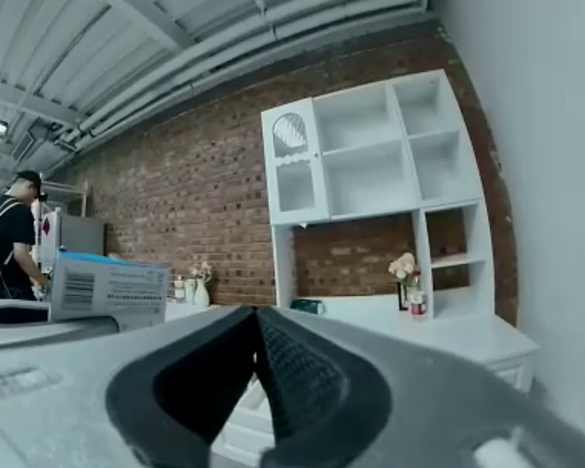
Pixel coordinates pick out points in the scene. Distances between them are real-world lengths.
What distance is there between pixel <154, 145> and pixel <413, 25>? 255.7 centimeters
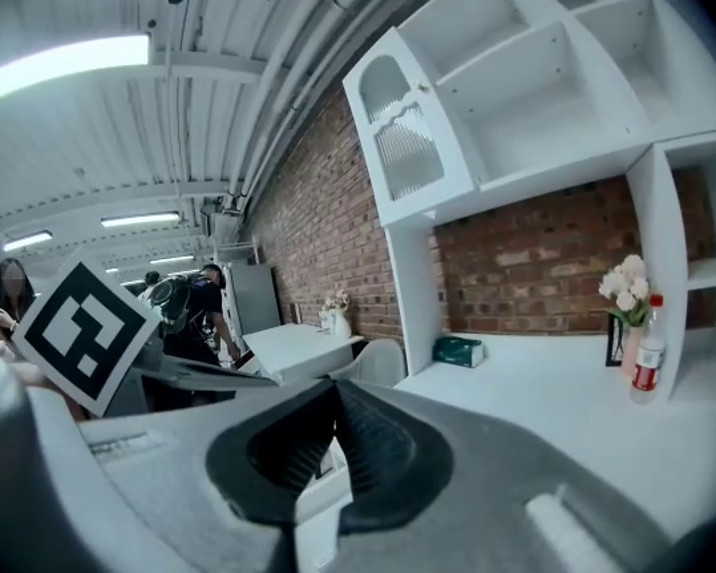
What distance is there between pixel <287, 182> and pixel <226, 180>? 161.4 centimeters
